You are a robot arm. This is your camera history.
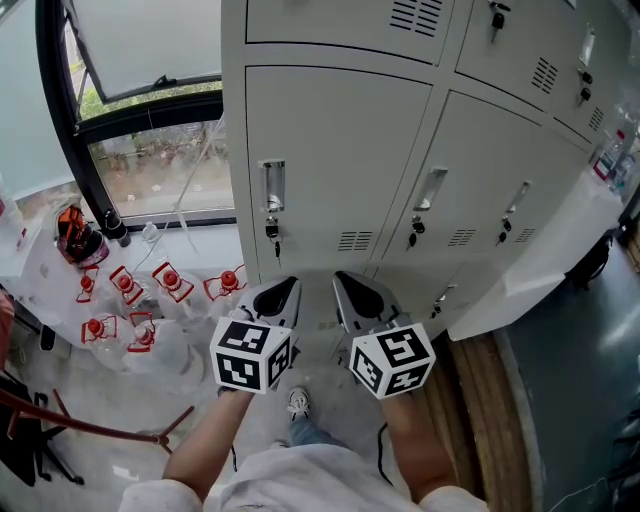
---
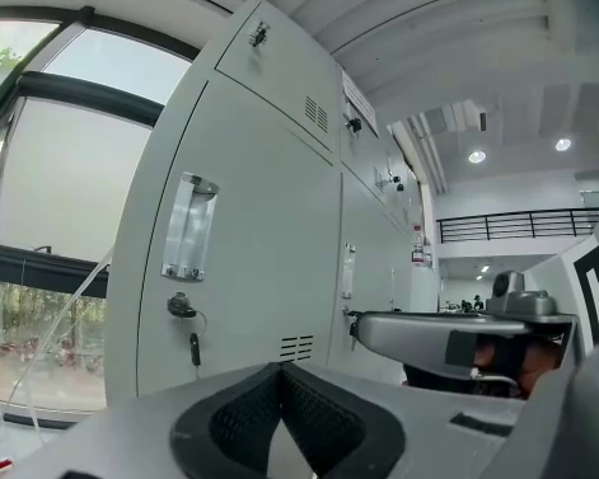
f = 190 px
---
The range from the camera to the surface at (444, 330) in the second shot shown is 3.2 inches.
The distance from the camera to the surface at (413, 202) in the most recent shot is 37.8 inches.
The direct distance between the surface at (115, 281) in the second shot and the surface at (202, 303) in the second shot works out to 3.3 inches.
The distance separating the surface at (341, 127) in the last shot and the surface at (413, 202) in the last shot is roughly 28.3 inches.
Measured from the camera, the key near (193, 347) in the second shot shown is 5.6 inches away.
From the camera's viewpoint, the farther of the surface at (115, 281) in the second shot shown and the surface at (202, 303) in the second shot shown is the surface at (202, 303) in the second shot shown.
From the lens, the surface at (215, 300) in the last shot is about 7.0 inches away.
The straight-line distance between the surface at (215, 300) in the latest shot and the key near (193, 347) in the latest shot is 2.1 inches.
